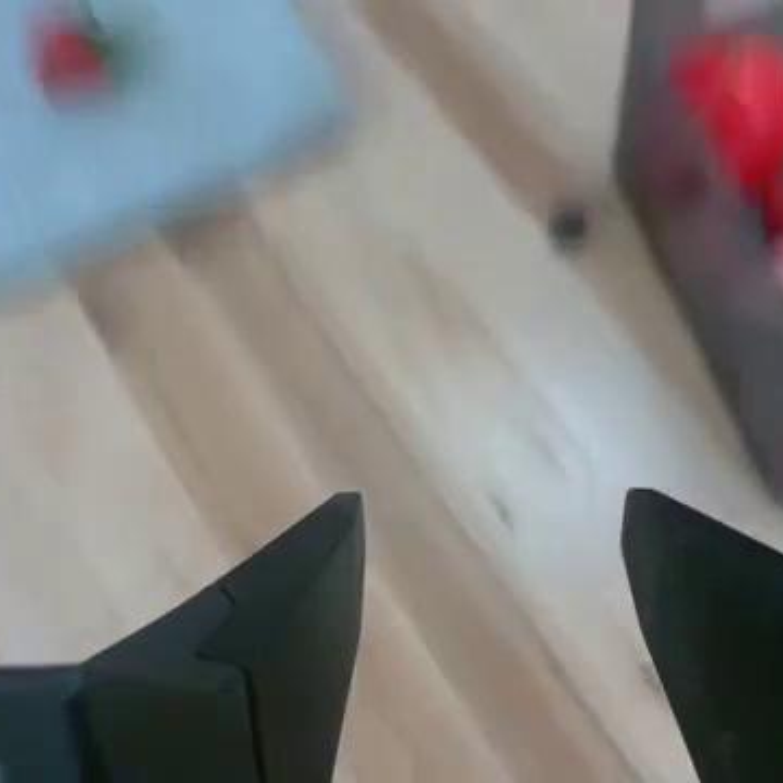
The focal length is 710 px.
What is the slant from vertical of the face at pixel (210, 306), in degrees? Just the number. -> 90
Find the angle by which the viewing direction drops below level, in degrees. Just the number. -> 73
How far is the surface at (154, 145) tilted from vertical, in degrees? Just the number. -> 89
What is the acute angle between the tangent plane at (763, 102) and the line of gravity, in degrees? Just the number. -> 59
